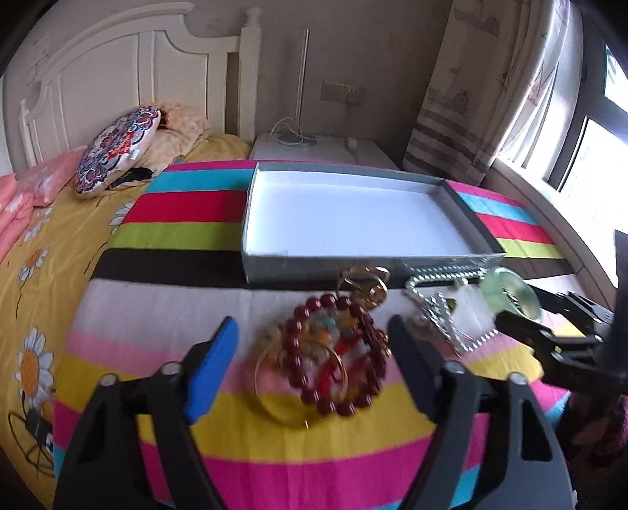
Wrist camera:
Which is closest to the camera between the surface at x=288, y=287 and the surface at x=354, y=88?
The surface at x=288, y=287
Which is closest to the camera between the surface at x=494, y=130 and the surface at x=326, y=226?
The surface at x=326, y=226
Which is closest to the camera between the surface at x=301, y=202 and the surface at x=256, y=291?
The surface at x=256, y=291
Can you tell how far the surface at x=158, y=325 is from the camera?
16.1 centimeters
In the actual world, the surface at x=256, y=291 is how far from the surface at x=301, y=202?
13.5 centimeters
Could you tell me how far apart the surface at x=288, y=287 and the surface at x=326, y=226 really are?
8.9 centimeters
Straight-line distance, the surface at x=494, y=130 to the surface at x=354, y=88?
59.1 centimeters
